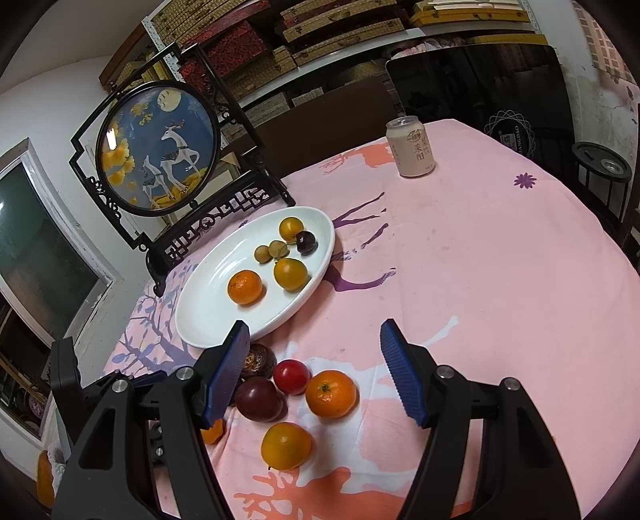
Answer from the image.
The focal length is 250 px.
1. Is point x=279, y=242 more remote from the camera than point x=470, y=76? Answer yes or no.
No
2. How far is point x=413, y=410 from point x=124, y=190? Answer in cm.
61.7 cm
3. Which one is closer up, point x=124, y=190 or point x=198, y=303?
Point x=198, y=303, by the look of it.
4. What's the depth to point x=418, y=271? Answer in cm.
It's about 22.6 cm away.
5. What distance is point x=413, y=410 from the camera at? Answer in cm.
Roughly 7.0 cm.
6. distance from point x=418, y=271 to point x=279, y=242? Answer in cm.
The distance is about 19.0 cm.
